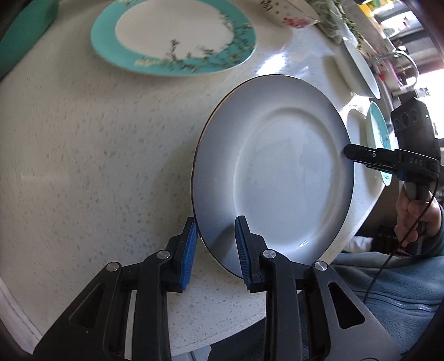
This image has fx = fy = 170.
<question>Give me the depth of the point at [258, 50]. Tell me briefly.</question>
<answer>20.9cm from the camera.</answer>
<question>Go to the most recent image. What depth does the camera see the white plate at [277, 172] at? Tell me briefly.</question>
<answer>Depth: 15.9cm.</answer>
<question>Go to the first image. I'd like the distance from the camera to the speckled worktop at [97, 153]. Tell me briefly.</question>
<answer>About 13.4cm.</answer>
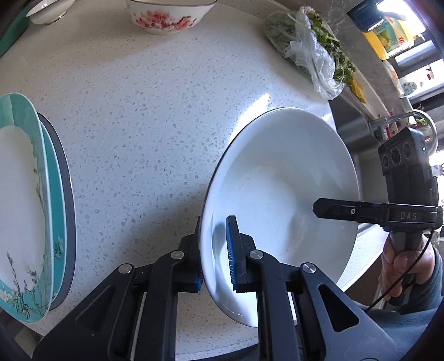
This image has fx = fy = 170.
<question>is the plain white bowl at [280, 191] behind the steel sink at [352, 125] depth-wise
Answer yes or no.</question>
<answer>No.</answer>
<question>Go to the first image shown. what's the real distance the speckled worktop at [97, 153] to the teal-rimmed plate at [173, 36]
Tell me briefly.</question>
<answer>My estimate is 17.6cm.</answer>
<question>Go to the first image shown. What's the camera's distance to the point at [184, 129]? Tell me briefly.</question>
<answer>16.5cm or so.</answer>
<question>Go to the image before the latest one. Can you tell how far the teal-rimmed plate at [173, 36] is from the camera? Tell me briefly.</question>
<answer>I'd estimate 16.2cm.</answer>
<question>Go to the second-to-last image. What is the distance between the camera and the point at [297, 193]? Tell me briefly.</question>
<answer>Approximately 17.1cm.</answer>
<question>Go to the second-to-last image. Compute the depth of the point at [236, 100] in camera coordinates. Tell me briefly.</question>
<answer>11.9cm or so.</answer>
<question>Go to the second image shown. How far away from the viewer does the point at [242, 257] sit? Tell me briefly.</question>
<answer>About 7.8cm from the camera.</answer>
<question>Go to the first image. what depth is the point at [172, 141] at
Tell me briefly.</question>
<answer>It's 16.1cm away.</answer>
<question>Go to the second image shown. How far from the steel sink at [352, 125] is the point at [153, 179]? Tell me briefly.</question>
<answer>Roughly 78.8cm.</answer>
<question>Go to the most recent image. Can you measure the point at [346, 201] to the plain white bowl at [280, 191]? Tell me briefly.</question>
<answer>~7.1cm</answer>
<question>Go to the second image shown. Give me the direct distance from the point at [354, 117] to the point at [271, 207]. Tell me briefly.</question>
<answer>About 67.5cm.</answer>
